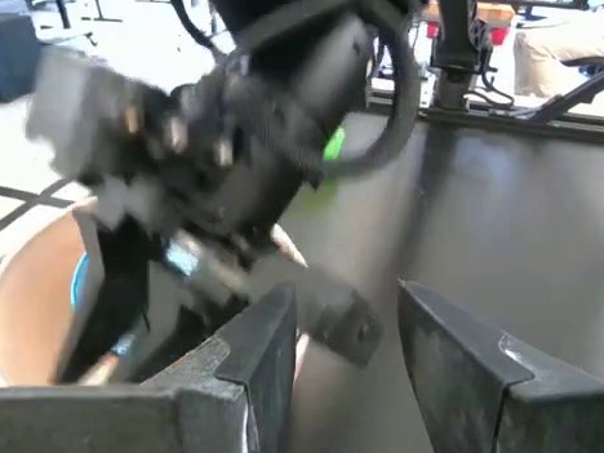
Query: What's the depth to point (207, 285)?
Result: ~157 millimetres
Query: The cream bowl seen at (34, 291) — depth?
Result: ~255 millimetres
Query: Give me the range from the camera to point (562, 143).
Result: ~655 millimetres
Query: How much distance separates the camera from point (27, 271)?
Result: ~252 millimetres
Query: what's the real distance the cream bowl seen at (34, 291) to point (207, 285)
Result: ~162 millimetres
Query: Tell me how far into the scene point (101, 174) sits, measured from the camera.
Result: ~135 millimetres
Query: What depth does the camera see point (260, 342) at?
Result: ~71 millimetres
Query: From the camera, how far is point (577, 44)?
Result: ~1931 millimetres
